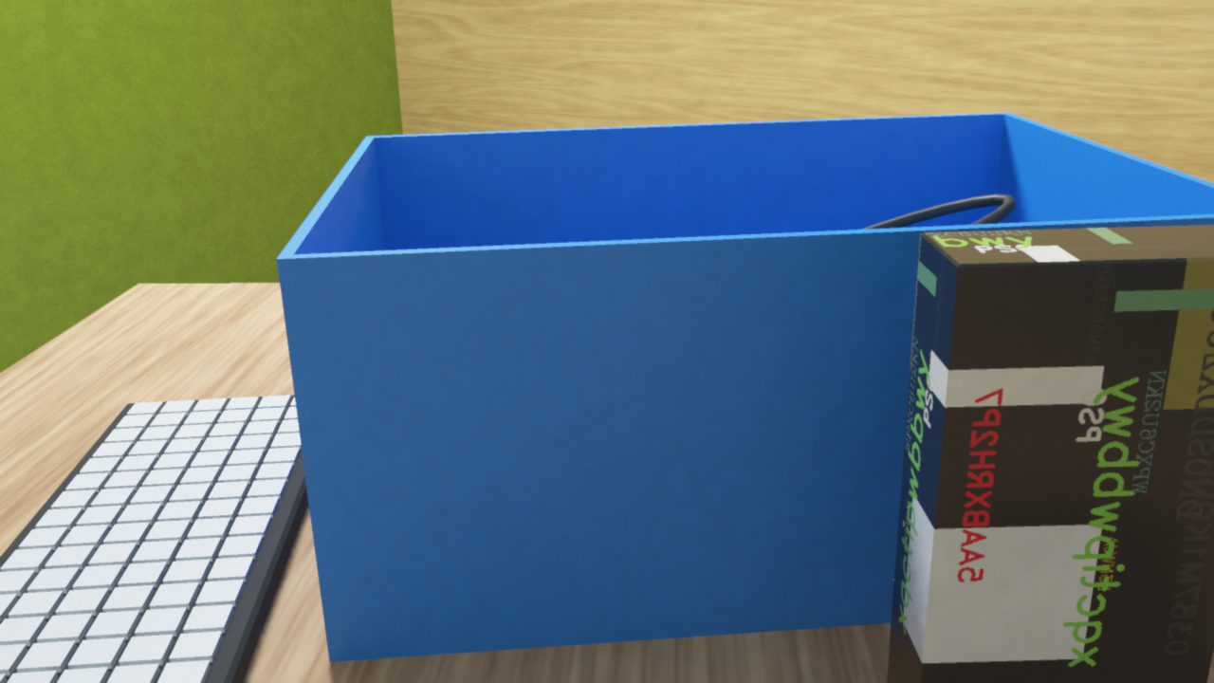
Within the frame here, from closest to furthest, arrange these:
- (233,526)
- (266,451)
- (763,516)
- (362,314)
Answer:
1. (362,314)
2. (763,516)
3. (233,526)
4. (266,451)

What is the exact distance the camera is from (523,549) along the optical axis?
0.438 meters

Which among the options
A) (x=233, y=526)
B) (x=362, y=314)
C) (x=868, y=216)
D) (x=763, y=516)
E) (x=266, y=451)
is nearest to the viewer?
(x=362, y=314)

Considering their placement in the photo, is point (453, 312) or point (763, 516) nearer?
point (453, 312)

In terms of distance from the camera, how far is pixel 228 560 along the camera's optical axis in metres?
0.493

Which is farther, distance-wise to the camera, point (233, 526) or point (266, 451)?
point (266, 451)

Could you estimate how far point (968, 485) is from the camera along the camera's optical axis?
0.327 m

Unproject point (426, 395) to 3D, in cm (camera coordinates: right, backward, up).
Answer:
(-6.8, -41.3, -2.0)

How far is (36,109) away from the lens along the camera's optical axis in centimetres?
305.0

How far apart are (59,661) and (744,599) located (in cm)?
27.0

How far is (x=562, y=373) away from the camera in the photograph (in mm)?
414

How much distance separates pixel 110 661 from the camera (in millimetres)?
424

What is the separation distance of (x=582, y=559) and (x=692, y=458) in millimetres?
61

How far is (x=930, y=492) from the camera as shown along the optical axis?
0.335 meters

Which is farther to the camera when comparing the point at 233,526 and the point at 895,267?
the point at 233,526

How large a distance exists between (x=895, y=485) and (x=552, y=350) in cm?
15.0

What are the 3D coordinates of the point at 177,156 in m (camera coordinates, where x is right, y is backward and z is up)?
(-1.338, -3.440, 0.578)

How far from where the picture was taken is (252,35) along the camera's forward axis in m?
3.591

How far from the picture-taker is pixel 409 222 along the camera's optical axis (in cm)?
64.8

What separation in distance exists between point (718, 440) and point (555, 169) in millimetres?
267

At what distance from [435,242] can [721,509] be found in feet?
0.946

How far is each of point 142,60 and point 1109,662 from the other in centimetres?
344.7

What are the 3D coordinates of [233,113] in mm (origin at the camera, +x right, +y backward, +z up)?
(-1212, -3583, 741)
